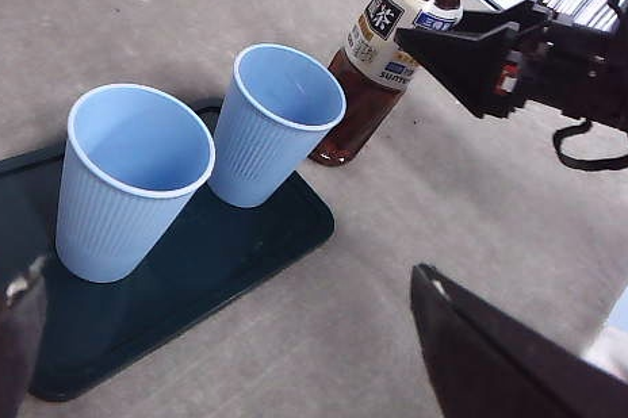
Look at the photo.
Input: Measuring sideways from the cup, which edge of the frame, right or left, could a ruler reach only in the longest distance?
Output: right
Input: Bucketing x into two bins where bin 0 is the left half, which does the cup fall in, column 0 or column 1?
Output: column 0
